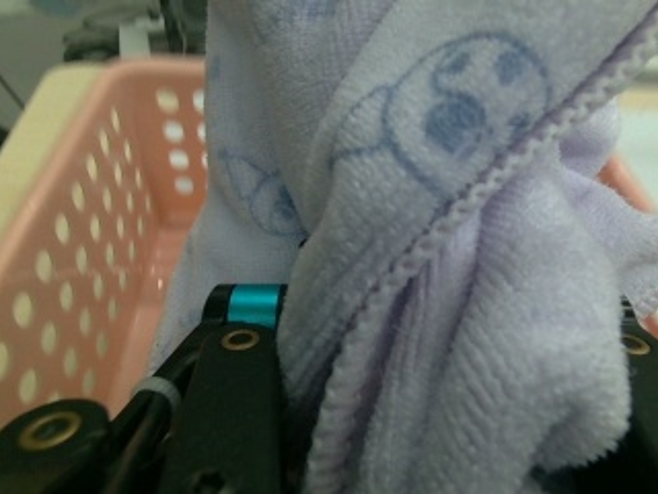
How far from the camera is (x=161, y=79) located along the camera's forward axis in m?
0.20

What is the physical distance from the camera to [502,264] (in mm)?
60

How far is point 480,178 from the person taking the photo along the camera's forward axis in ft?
0.20

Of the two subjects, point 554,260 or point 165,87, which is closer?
point 554,260

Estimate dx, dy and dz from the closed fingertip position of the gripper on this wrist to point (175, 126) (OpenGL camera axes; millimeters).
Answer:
(-91, 65, -107)

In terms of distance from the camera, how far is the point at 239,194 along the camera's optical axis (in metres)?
0.10

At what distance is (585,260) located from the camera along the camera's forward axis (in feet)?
0.20

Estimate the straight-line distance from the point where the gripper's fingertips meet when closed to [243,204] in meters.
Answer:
0.04

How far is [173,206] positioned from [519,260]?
0.708 ft

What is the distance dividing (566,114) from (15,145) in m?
0.33

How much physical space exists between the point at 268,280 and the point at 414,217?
0.05 m

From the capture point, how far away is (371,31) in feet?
0.23

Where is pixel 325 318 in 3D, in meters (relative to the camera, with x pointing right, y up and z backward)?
(0.000, -0.011, -0.069)

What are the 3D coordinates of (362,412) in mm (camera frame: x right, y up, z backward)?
(5, -25, -66)

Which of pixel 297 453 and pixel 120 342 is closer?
pixel 297 453

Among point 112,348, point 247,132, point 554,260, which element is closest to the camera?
point 554,260

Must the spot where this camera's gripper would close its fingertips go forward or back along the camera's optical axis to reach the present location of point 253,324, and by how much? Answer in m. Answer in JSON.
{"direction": "back", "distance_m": 0.030}

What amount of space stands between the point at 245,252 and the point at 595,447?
0.08 meters

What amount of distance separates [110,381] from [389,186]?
0.608ft

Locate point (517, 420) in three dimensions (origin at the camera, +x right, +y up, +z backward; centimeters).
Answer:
(2.4, -2.2, -5.4)

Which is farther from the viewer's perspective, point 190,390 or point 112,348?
point 112,348

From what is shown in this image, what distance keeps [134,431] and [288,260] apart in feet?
0.15

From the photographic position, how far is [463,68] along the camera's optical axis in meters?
0.06

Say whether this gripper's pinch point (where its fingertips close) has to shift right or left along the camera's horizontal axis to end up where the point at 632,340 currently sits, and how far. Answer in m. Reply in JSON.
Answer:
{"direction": "right", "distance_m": 0.034}

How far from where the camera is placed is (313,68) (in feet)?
0.25

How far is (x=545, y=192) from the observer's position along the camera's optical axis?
64 mm

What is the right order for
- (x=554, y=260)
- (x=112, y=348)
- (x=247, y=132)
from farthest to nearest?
1. (x=112, y=348)
2. (x=247, y=132)
3. (x=554, y=260)
